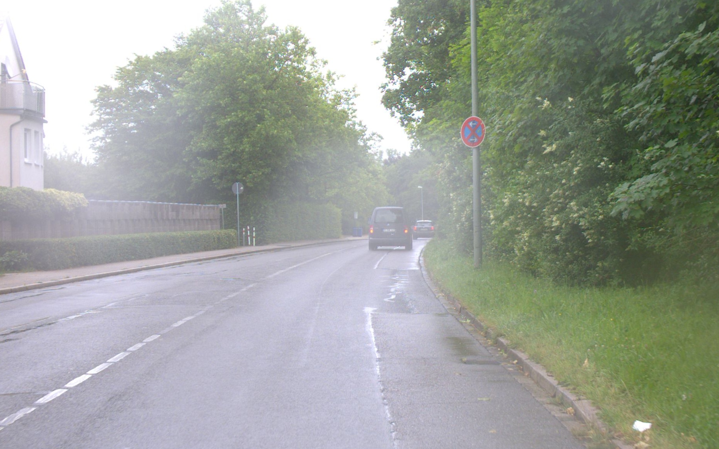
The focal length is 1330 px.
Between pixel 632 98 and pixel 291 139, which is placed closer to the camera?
pixel 632 98

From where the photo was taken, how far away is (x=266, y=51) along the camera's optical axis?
7324cm

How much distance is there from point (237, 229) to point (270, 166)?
1093 centimetres

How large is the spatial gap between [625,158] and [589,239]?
49.0 inches

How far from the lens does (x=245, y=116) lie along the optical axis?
71.8m

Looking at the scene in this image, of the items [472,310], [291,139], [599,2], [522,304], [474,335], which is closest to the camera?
[474,335]

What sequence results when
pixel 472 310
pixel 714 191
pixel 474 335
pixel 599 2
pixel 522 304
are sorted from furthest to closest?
pixel 472 310
pixel 599 2
pixel 522 304
pixel 474 335
pixel 714 191

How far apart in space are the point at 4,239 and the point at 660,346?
25341 mm

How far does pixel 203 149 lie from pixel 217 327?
59.5 m

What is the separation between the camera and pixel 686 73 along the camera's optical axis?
16.2 meters

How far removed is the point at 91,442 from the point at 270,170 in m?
63.8

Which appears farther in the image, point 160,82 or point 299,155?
point 160,82

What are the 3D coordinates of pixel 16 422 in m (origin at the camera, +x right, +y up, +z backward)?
(-2.46, -1.41, -9.54)

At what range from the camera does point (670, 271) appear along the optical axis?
18.8m

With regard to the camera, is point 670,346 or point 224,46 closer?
point 670,346

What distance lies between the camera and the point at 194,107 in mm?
73191

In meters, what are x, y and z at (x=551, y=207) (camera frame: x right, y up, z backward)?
(2.78, 0.24, -19.27)

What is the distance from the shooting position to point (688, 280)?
703 inches

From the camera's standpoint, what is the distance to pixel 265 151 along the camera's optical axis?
72.2 metres

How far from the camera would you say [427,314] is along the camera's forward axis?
19.7 m

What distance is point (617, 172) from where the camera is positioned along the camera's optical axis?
59.6 ft

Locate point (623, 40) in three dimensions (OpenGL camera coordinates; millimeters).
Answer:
(3486, 2422, -17609)

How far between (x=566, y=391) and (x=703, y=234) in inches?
261
